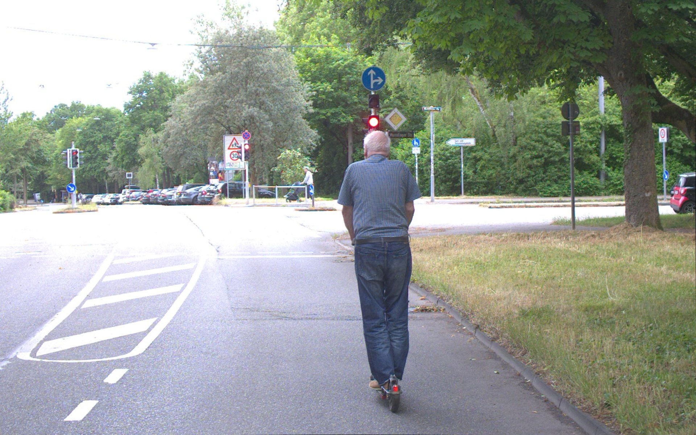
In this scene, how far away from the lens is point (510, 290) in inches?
568

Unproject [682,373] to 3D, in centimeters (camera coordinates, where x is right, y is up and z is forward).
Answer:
(229, -108, 845)

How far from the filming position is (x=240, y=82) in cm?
7001

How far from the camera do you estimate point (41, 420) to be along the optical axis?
8.03 meters

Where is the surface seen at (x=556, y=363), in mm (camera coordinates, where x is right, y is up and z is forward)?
(1604, -1136, 9449)

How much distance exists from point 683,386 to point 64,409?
4.10 meters

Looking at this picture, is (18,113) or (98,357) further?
(18,113)

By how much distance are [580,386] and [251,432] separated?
234 centimetres

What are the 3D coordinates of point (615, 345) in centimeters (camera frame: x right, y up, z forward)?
(211, -103, 970)

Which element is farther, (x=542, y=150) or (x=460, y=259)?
(x=542, y=150)

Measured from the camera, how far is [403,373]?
8.33m

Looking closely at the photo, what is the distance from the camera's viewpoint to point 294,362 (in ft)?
35.7

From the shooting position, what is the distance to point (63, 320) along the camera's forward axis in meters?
14.0

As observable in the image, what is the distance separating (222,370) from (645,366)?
3.54m

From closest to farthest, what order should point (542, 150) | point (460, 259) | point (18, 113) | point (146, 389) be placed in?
point (146, 389) → point (460, 259) → point (542, 150) → point (18, 113)

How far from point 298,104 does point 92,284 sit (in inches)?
2014

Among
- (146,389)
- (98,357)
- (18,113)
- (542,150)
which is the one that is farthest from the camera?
(18,113)

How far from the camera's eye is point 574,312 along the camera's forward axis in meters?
12.1

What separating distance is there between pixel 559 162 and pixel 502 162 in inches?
110

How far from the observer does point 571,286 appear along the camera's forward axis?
14.0m

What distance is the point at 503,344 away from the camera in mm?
11449

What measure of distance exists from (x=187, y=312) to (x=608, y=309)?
5.28 metres

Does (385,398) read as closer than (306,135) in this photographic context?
Yes
